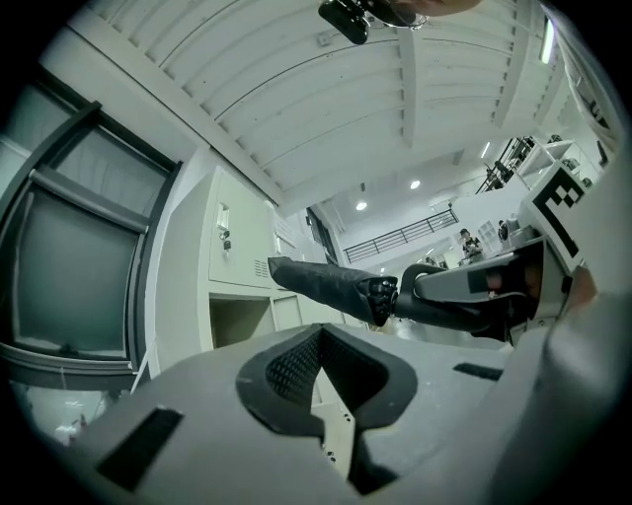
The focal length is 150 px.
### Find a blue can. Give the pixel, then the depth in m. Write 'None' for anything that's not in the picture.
None

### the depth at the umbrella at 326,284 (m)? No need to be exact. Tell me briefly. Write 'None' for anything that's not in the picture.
I'd say 0.22 m.

